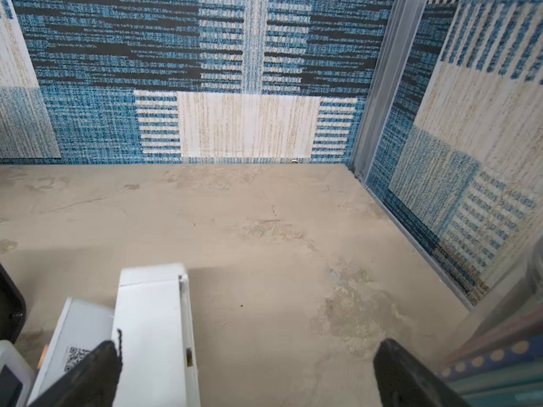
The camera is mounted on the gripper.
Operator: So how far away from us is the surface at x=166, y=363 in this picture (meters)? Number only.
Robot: 0.14
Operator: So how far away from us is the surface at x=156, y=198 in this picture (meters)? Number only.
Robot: 0.37
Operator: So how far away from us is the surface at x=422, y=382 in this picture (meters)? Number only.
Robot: 0.08
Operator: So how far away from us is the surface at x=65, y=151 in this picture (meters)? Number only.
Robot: 0.45
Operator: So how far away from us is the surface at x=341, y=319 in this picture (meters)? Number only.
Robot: 0.26
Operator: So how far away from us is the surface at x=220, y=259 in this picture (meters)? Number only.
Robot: 0.29
